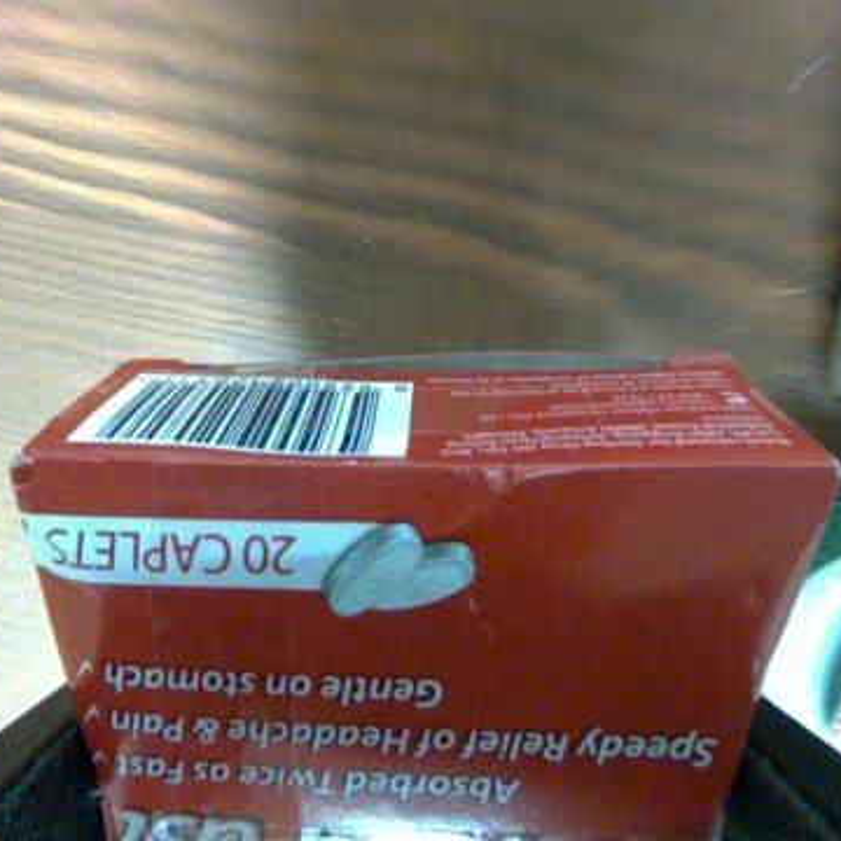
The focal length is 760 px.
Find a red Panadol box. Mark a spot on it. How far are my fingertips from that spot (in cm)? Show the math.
Where the fingertips would meet: pixel (374, 690), depth ≈ 9.5 cm
Red Panadol box: pixel (419, 573), depth ≈ 6.3 cm
Forward = object depth − fingertip depth = 6.3 − 9.5 = -3.2 cm
Right of the fingertips ≈ 0.4 cm
Down from the fingertips ≈ -2.1 cm
Straight-line distance = √(forward² + right² + down²) = √((-3.2)² + 0.4² + (-2.1)²) = 3.8 cm
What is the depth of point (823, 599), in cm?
16.3
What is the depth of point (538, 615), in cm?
6.4
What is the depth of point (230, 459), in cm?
6.1
